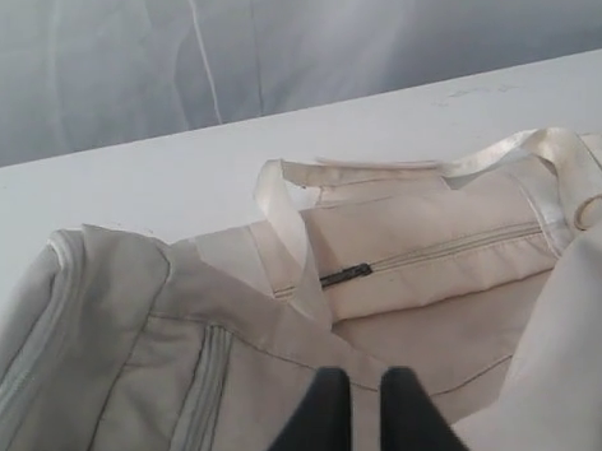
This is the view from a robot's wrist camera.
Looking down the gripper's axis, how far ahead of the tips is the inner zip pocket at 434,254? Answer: 32 cm.
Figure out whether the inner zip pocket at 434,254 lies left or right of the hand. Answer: It's right for the inner zip pocket at 434,254.
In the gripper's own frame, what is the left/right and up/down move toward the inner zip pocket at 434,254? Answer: It's 5 cm to the right and 9 cm down.
